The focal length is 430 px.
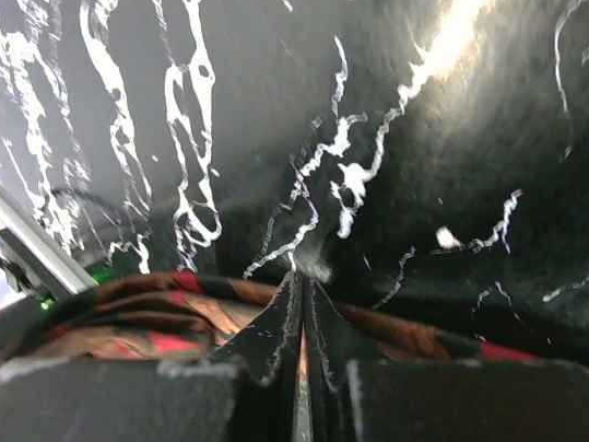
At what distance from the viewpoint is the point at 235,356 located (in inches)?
3.14

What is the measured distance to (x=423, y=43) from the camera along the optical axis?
0.098 metres

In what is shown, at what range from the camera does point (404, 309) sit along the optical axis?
13.5cm

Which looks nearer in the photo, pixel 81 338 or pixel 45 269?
pixel 81 338

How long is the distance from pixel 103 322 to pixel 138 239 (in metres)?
0.062

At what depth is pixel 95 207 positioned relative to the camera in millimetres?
254

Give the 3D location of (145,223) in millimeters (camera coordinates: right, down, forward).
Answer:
(-76, 2, 222)

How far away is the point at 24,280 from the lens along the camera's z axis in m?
0.391

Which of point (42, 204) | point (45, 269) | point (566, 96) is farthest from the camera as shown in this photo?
point (45, 269)

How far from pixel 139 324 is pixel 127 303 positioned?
11 millimetres

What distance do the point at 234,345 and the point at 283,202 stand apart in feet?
0.233

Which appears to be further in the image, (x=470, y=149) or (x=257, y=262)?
(x=257, y=262)

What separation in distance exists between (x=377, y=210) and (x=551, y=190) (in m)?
0.046

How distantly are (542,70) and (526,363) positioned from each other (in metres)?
0.074

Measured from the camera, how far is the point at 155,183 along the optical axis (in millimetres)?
199

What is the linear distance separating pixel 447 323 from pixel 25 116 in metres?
0.267

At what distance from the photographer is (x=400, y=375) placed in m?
0.037

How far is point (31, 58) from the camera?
0.742 feet

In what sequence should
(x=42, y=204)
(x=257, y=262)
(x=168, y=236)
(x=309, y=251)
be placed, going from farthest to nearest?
(x=42, y=204) > (x=168, y=236) > (x=257, y=262) > (x=309, y=251)

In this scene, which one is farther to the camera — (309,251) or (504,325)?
(309,251)

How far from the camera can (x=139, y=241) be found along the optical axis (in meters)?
0.236

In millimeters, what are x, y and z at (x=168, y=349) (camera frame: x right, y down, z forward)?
(-51, 52, 173)

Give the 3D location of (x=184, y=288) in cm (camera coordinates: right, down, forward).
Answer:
(-4.8, 2.9, 18.6)
